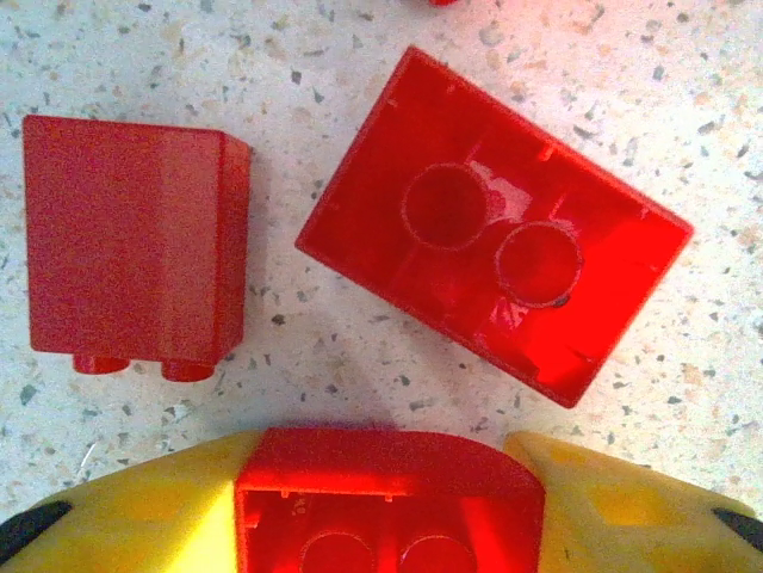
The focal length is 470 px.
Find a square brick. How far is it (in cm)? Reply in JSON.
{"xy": [125, 245], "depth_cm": 7.3}
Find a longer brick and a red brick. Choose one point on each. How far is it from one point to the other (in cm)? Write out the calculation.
Longer brick: at (495, 227), depth ≈ 7.0 cm
Red brick: at (388, 507), depth ≈ 8.4 cm
Gap across the image ≈ 5.2 cm
Depth gap = 8.4 - 7.0 = 1.4 cm
Straight-line distance = √(gap across the image² + depth gap²) = √(5.2² + 1.4²) = 5.4 cm
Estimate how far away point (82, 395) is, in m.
0.09
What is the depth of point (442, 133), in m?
0.07
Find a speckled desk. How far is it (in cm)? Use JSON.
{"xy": [358, 358], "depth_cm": 9.2}
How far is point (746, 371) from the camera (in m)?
0.09
